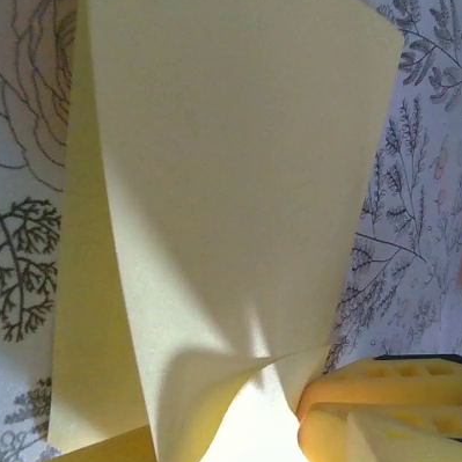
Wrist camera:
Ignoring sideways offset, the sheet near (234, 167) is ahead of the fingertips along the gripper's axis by 1.2 in.
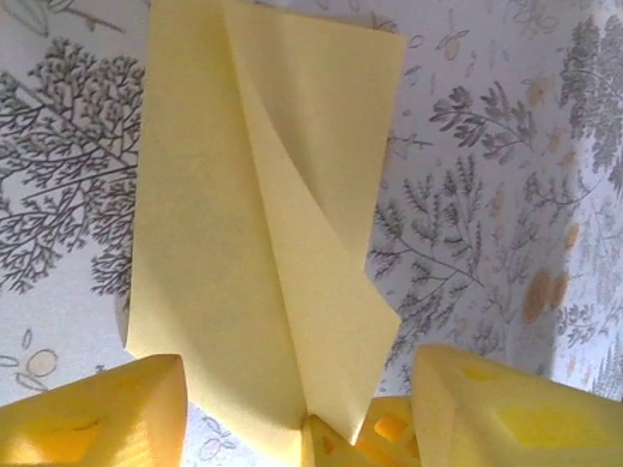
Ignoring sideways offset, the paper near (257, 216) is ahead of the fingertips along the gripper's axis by 3.1 in.
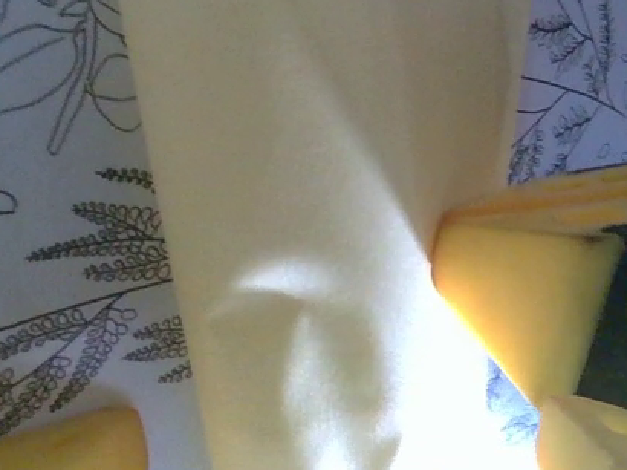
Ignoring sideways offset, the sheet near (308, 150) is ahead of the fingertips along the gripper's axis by 0.9 in.
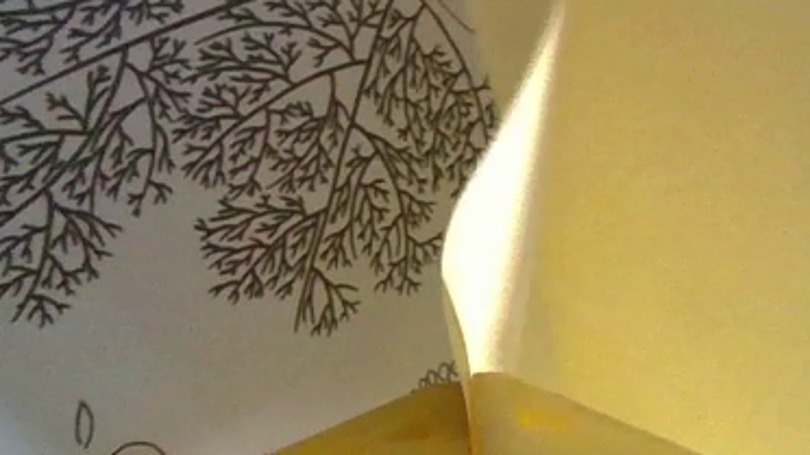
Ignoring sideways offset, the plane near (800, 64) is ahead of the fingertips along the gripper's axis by 1.8 in.
